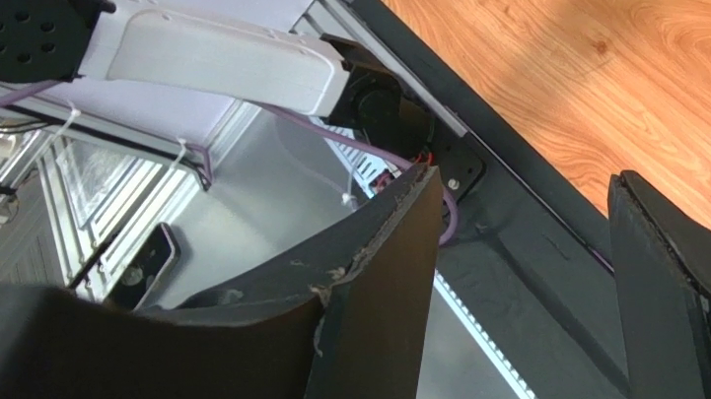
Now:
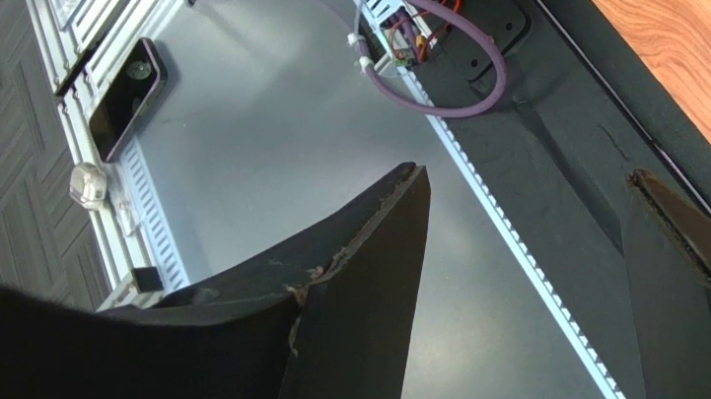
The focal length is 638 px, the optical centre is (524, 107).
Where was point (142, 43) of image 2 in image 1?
[160, 227]
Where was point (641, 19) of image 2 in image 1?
[567, 153]
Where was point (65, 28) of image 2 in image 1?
[84, 226]
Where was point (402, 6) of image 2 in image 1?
[386, 168]
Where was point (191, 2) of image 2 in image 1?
[206, 188]
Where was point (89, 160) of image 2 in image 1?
hidden
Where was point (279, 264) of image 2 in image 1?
on the gripper
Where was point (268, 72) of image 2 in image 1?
[273, 236]
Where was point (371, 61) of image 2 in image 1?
hidden
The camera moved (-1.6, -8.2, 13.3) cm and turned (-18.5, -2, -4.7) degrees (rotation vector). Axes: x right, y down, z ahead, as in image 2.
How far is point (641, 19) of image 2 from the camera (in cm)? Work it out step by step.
Same point in image 1: (567, 153)
Lens distortion: small
With the camera's turn undone = (567, 153) rotated by (18.5, 2, 4.7) degrees = (596, -52)
Disparity in y = -52 - 19 = -71 px
Pixels from centre = -52 - 107 = -159 px
Depth = (focal length * move down - pixels from centre * move ahead) / disparity = (638 * (-8.2) - (-159) * 13.3) / (-71) = (-5231.6 - (-2114.7)) / (-71) = -3116.9 / (-71) = 43.9 cm
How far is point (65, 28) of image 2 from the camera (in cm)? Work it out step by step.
Same point in image 1: (84, 226)
Lens distortion: small
With the camera's turn undone = (84, 226) rotated by (18.5, 2, 4.7) degrees = (116, -17)
Disparity in x = 116 - 65 = 51 px
Pixels from centre = 116 - 524 = -408 px
Depth = (focal length * move right - pixels from centre * move ahead) / disparity = (638 * (-1.6) - (-408) * 13.3) / 51 = (-1020.8 - (-5426.4)) / 51 = 4405.6 / 51 = 86.4 cm
